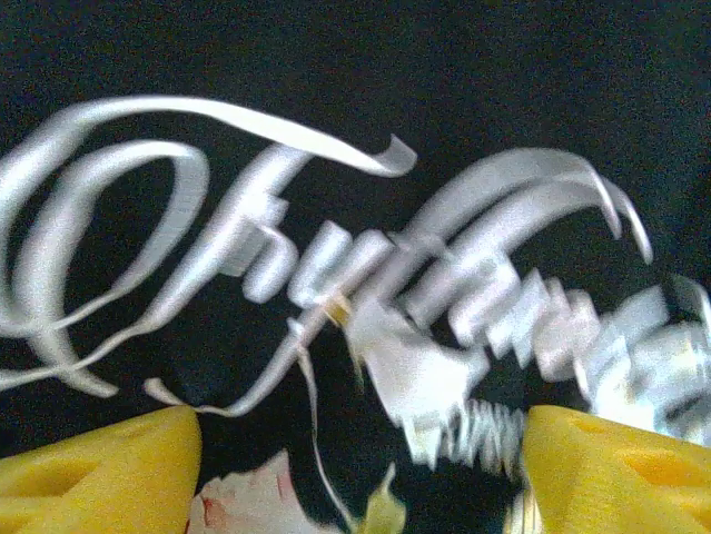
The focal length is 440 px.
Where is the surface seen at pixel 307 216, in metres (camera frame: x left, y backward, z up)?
(0.011, -0.098, 0.011)

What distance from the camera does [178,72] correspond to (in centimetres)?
8.6

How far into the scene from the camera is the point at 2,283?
0.08m

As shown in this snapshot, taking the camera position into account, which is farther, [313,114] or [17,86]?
[313,114]

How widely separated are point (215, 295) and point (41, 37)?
5.6cm

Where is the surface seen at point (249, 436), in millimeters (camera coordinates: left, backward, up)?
(24, -99, -38)

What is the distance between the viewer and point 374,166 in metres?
0.10

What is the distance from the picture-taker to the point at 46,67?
0.08 m

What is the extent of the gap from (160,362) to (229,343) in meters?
0.01

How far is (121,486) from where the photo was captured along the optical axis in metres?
0.07

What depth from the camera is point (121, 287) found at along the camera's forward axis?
3.43 inches

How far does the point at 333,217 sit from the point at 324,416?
0.153ft

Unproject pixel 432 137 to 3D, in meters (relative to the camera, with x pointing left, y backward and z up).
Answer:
(-0.019, -0.106, 0.031)

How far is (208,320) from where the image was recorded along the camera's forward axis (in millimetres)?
93

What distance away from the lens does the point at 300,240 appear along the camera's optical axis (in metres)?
0.10

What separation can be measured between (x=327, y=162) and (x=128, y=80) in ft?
0.14

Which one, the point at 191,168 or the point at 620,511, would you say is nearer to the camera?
the point at 620,511

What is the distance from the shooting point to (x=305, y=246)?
0.10 meters

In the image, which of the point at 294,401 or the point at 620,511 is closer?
the point at 620,511

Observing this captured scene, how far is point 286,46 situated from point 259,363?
69mm

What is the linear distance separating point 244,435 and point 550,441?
0.211 feet
